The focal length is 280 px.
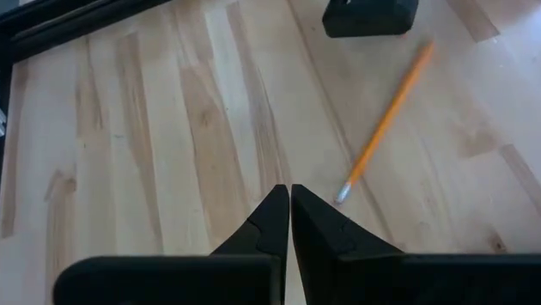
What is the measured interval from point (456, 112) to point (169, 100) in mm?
279

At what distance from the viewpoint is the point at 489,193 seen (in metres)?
0.217

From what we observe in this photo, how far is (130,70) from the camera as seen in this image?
331mm

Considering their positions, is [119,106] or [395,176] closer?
[395,176]

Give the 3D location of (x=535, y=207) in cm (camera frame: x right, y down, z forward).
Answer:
(19.7, 4.1, 20.8)

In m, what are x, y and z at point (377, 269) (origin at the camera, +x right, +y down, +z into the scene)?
(0.017, 0.019, 0.045)

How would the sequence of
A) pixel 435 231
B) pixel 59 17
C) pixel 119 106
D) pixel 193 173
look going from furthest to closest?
pixel 59 17, pixel 119 106, pixel 193 173, pixel 435 231

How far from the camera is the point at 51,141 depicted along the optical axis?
320 millimetres

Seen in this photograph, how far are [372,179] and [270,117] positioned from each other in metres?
0.111

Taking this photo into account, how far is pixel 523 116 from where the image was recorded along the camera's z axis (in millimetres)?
228

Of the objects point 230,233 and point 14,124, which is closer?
point 230,233

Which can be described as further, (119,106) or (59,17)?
(59,17)

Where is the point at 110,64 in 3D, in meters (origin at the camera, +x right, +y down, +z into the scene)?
(-0.198, -0.109, 0.341)

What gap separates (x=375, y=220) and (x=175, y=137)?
0.677ft

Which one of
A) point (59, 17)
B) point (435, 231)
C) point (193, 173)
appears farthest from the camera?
point (59, 17)

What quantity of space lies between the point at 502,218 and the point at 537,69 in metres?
0.133

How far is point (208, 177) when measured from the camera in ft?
0.879

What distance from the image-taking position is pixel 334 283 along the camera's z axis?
0.063 metres

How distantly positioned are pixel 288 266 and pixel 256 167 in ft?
0.300

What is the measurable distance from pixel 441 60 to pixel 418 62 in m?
0.020

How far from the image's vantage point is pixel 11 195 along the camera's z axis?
1.006 feet

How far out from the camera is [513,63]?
242 mm

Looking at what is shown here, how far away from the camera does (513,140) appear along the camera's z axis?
0.224m
